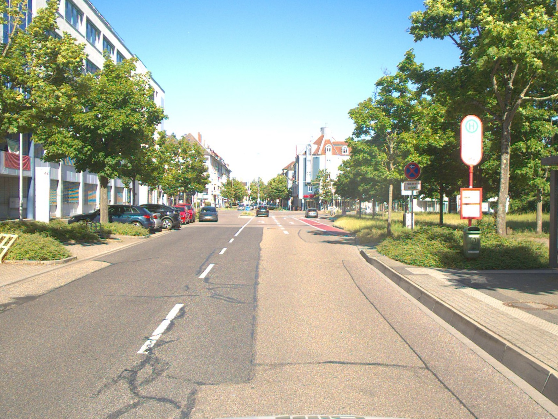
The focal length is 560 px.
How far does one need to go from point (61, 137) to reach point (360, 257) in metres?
14.0

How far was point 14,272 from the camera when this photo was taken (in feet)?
40.9

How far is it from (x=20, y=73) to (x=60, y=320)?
979cm

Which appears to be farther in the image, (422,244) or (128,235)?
(128,235)

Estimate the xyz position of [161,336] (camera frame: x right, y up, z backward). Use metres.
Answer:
(-1.39, -1.43, -6.68)

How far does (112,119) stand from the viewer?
80.0ft

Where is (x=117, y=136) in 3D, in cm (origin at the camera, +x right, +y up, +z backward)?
(-727, 312, -2538)

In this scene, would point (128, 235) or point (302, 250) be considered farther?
point (128, 235)

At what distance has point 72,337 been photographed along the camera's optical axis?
6.51 m

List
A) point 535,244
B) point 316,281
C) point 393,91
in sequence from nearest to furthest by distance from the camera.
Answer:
point 316,281 < point 535,244 < point 393,91

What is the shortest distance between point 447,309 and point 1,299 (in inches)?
279

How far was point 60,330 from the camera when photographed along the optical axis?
6871 millimetres

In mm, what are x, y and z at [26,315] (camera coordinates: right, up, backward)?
(-3531, -1406, -7962)

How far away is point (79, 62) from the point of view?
15562 millimetres

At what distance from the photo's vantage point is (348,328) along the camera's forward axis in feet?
23.2

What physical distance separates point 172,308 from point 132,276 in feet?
12.6

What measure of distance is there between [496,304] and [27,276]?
9270 mm

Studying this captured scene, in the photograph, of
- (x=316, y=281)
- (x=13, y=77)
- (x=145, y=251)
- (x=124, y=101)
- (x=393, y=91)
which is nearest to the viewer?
(x=316, y=281)

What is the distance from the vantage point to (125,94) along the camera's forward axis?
971 inches

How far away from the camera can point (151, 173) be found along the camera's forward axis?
3387cm

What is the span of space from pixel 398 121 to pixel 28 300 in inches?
821

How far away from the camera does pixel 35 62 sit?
15008 millimetres

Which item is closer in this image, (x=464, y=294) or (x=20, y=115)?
(x=464, y=294)
